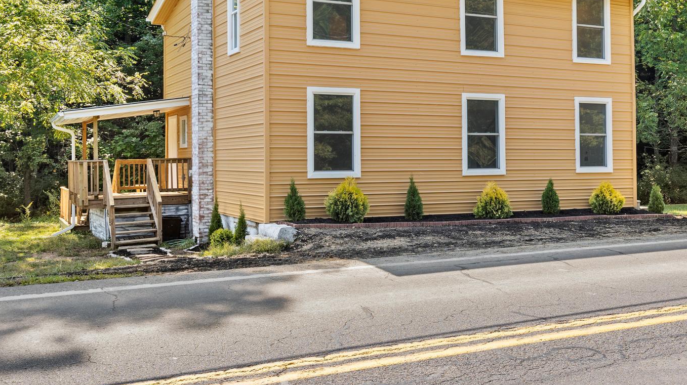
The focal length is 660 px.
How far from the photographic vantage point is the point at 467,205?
15125mm

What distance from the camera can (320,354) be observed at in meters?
5.07

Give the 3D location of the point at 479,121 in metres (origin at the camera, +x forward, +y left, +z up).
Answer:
(15.27, -3.17, 1.66)

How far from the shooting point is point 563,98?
16.1 metres

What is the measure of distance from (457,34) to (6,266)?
402 inches

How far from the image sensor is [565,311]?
6.26 meters

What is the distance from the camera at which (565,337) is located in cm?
546

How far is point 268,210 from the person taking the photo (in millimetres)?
13118

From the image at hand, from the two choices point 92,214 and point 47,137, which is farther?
point 47,137

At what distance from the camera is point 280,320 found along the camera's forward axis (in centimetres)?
604

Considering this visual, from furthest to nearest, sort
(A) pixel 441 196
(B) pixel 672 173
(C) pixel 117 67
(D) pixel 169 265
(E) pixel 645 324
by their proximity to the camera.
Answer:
1. (B) pixel 672 173
2. (C) pixel 117 67
3. (A) pixel 441 196
4. (D) pixel 169 265
5. (E) pixel 645 324

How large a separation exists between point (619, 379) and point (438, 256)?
209 inches

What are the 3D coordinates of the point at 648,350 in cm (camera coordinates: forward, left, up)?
(513, -236, -122)

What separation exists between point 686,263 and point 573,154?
784cm

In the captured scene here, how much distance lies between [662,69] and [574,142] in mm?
8535

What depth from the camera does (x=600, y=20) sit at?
16.6 meters

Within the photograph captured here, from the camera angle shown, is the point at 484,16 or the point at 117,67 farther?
the point at 117,67

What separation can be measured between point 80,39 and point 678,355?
18.3 metres

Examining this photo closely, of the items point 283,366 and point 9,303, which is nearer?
point 283,366

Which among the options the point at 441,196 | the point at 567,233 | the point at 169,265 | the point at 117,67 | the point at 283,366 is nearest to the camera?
the point at 283,366

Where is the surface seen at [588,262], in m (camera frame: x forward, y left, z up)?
(8.99, -3.33, -0.95)

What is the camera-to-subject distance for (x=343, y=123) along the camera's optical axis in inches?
546

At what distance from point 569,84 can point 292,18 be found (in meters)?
7.32
